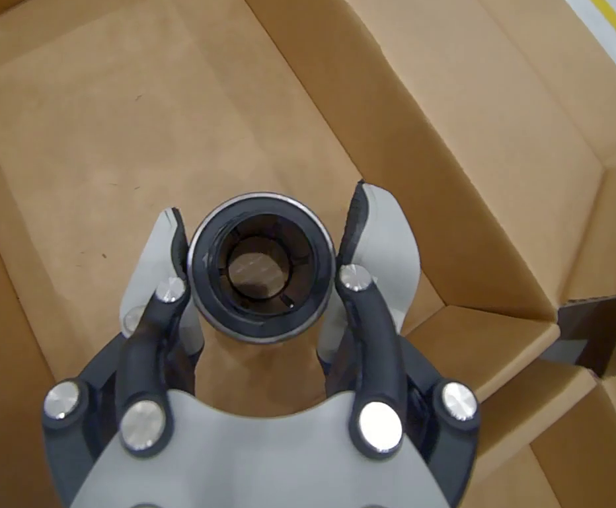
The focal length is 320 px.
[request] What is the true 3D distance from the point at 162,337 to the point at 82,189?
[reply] approx. 0.138 metres
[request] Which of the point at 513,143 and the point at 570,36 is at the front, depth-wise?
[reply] the point at 513,143
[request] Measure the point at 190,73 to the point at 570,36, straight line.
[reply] approx. 0.306 metres
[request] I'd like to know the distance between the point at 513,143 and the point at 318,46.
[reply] approx. 0.107 metres
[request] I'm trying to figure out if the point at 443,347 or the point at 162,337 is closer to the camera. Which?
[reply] the point at 162,337
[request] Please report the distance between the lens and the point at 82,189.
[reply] approx. 0.162 metres
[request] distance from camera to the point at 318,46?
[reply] approx. 0.153 metres
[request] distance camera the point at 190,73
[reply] approx. 0.175 metres
